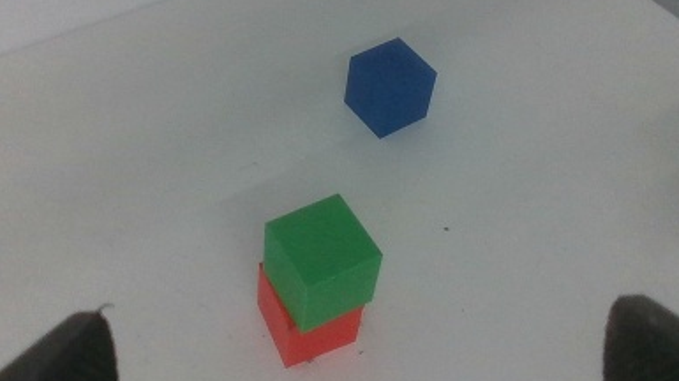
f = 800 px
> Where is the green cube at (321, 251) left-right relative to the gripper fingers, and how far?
0.011 m to the left
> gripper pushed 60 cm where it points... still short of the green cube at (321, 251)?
no
